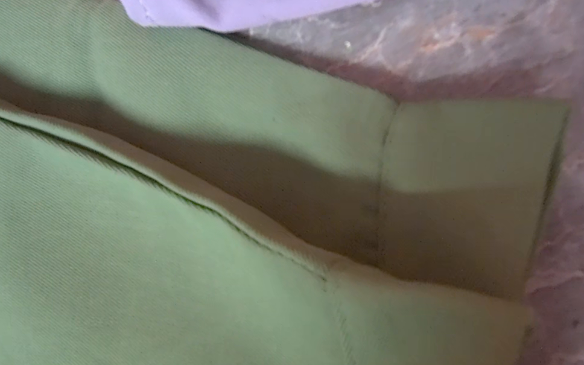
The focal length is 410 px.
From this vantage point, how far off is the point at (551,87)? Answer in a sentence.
The point at (551,87) has a depth from the camera of 9.4cm.

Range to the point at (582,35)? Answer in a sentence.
The camera is separated from the point at (582,35) by 9.2cm.

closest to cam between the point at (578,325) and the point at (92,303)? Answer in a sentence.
The point at (578,325) and the point at (92,303) differ in depth, and the closer of them is the point at (578,325).

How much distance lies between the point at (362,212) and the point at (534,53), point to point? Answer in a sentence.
Going straight from the point at (362,212) to the point at (534,53) covers 5.6cm.

